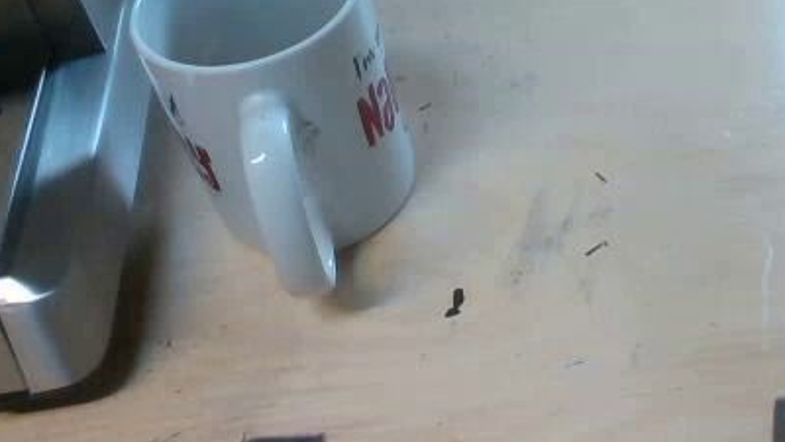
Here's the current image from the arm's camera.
Operator: Could you say which is larger in real life, the white mug or the mug handle?
Robot: the white mug
Operator: Work out the camera-relative left/right, up/down and forward/back move that takes the mug handle at column 295, row 230 to the spot where the white mug at column 256, row 30 is. (in mm)
Robot: 29 mm to the left / 77 mm up / 75 mm forward
